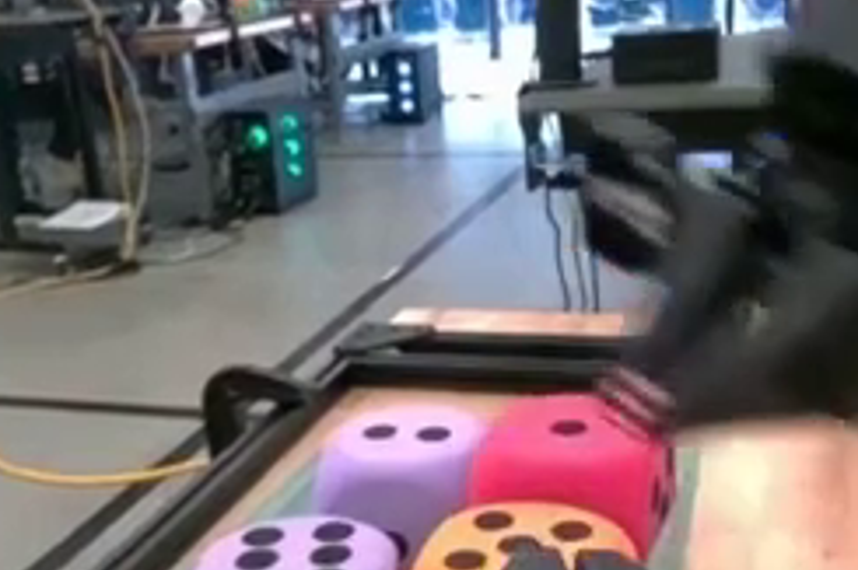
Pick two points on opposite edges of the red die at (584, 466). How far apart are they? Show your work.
Actual size ≈ 8.2 cm
Opposite edges: (488, 437), (672, 494)
Apparent size = √((672 - 488)² + (494 - 437)²) = 193 px
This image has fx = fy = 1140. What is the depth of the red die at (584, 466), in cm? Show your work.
Depth = focal length · actual size / apparent size = 1140 · 8.2 / 193 = 48.4 cm
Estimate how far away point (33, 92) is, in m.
4.564
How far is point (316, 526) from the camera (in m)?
0.456
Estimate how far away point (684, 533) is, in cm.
59.1
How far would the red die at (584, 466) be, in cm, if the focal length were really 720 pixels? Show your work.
Depth = focal length · actual size / apparent size = 720 · 8.2 / 193 = 30.6 cm
